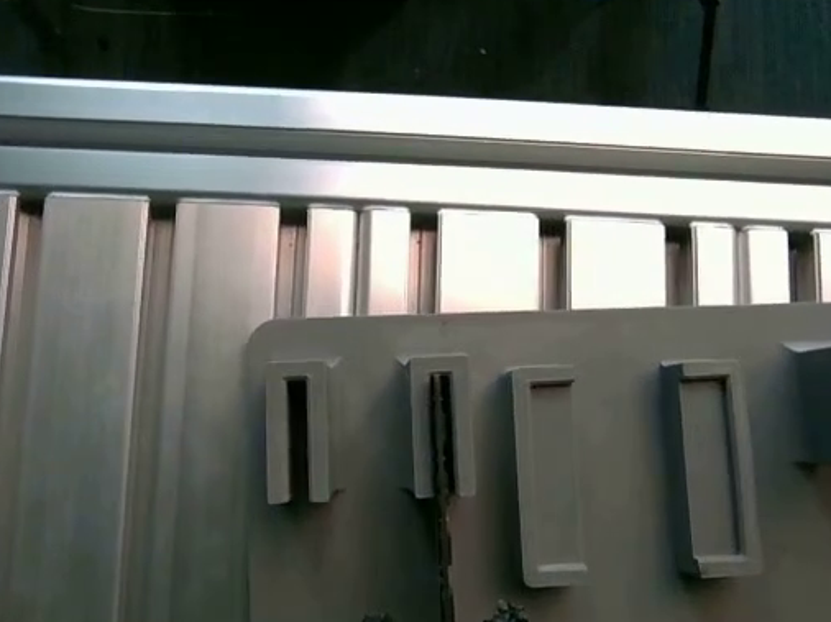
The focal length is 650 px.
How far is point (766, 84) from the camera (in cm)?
108.7
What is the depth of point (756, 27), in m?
1.098
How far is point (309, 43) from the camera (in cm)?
102.6
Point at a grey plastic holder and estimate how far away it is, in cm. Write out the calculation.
Location: (716, 539)
Edges: (701, 359), (719, 577)
Size in pixels = sqrt((719 - 701)**2 + (577 - 359)**2) = 219 px
Actual size ~ 5.9 cm
Depth = focal length * actual size / size in pixels = 650 * 5.9 / 219 = 17.5 cm
